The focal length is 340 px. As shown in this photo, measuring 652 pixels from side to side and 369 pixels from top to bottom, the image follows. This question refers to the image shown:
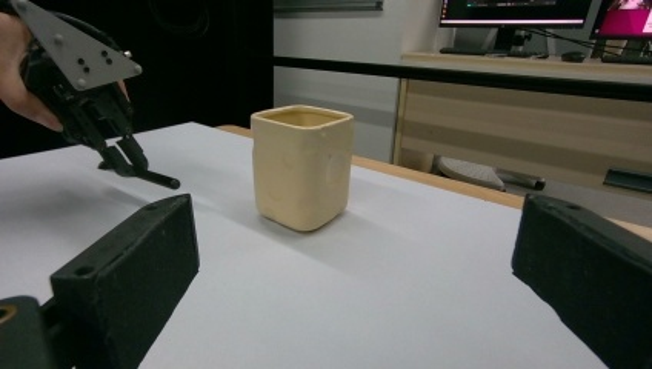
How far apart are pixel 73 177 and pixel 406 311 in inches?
17.88

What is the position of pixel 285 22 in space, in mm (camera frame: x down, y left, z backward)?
(-820, 204, -1686)

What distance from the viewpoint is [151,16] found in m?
1.36

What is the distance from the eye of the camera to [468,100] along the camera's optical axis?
4.416 ft

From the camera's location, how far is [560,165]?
48.74 inches

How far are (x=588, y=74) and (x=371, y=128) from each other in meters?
0.85

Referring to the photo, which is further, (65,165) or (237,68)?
(237,68)

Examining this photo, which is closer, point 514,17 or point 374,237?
point 374,237

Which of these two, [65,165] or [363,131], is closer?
[65,165]

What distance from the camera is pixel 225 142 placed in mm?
608

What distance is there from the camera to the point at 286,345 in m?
0.21

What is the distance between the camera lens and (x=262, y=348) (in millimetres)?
209

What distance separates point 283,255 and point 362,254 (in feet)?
0.23

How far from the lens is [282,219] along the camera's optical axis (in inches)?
13.11

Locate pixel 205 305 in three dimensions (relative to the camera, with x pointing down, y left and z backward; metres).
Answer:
(0.088, 0.087, -0.241)

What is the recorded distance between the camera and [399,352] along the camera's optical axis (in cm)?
20.9

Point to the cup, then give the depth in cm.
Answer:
(302, 165), 29.5 cm

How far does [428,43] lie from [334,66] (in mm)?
615
